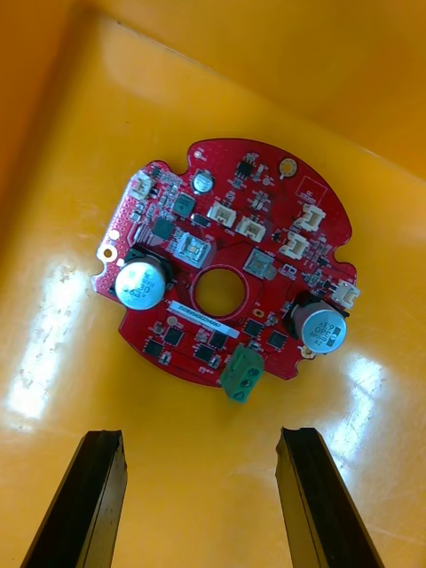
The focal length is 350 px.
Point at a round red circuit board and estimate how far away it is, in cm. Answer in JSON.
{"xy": [226, 284], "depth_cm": 13.1}
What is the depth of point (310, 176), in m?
0.119
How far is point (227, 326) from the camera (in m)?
0.131
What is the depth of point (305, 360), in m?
0.142
